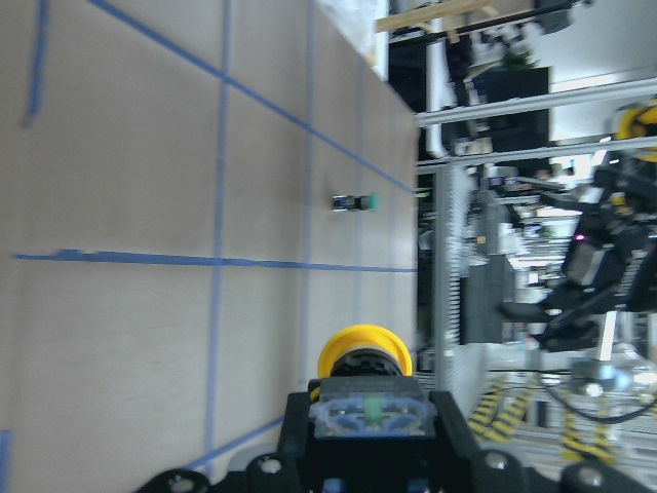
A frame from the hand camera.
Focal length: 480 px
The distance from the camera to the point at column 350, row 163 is 107.5 cm.
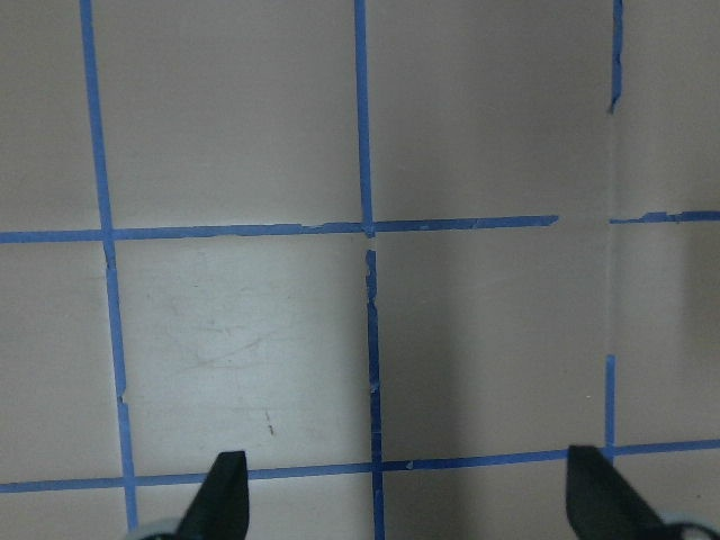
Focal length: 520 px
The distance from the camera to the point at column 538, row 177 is 50.3 cm.
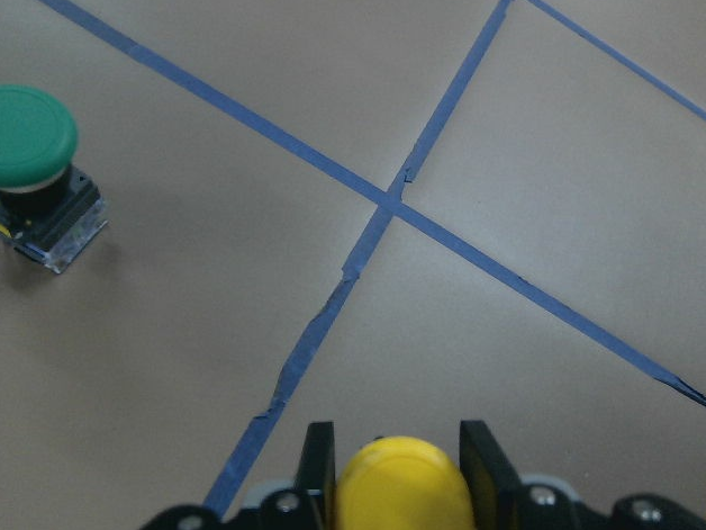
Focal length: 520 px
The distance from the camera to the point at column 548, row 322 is 29.7 cm.
